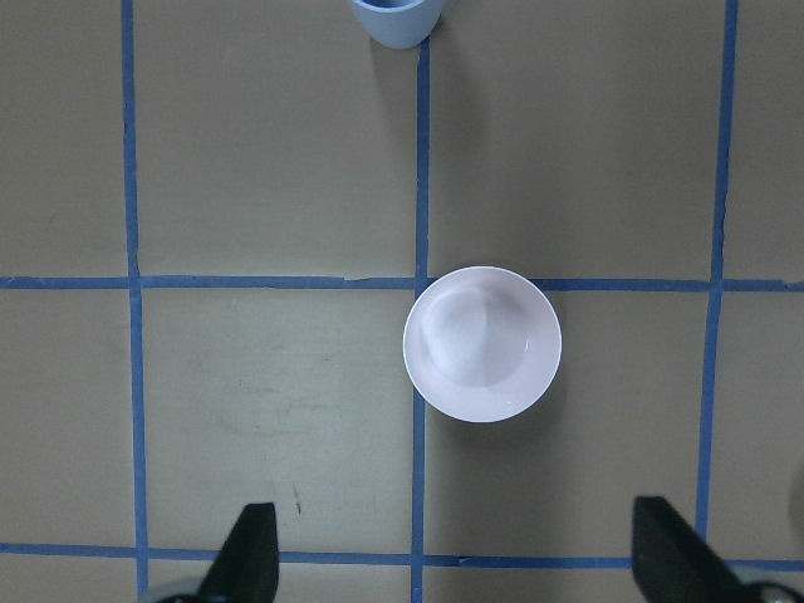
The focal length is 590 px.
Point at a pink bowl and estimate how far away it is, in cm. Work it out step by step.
Location: (480, 343)
Endpoints: (403, 344), (562, 344)
Span in pixels = 562 − 403 = 159 px
Actual span ≈ 12.1 cm
Depth = focal length × actual span / span in pixels = 590 × 12.1 / 159 = 44.9 cm
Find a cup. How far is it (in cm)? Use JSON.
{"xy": [396, 19], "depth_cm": 38.6}
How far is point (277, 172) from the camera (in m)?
0.47
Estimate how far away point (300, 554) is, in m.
0.51
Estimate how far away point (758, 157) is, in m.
0.46
